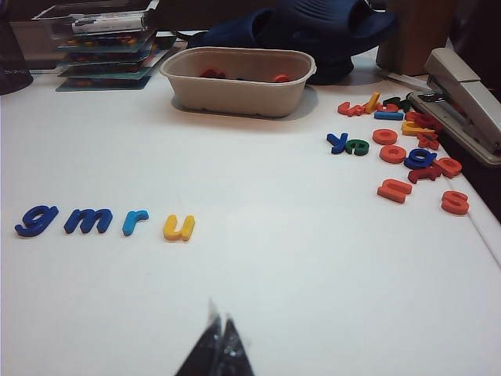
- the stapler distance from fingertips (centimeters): 36.8
